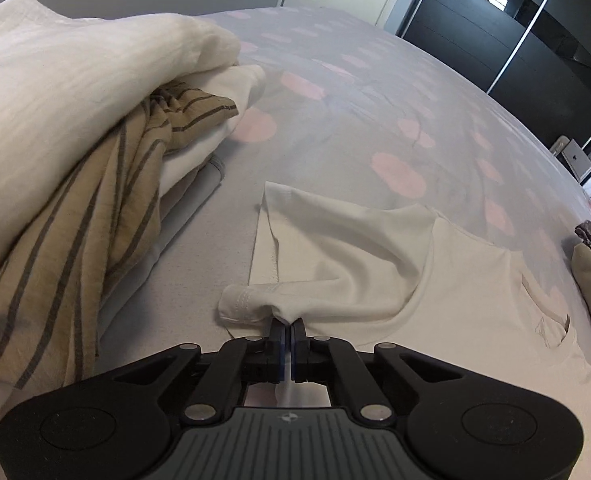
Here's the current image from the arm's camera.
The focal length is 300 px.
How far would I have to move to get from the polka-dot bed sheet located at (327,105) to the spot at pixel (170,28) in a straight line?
29.0 centimeters
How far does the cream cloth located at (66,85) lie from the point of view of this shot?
6.5 centimeters
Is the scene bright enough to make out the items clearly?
Yes, the scene is evenly lit and the items are easy to make out.
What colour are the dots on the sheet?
Pale pink
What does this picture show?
A gripper is holding part of a pale shirt lying on a spotted sheet, with a pile of folded fabric beside it.
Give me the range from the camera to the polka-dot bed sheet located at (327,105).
36.8 centimeters
